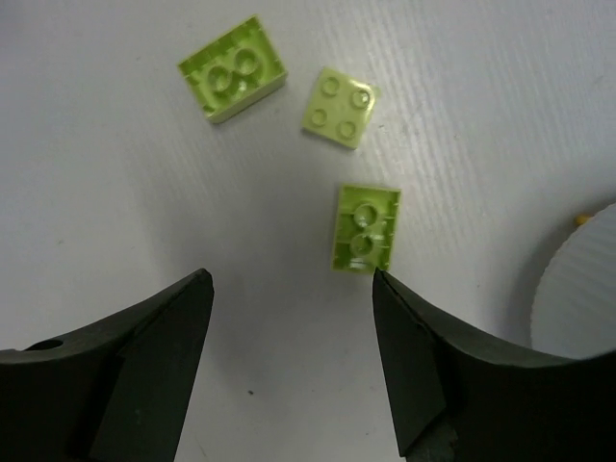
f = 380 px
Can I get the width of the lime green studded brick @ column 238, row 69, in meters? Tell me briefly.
Maybe 0.046m.
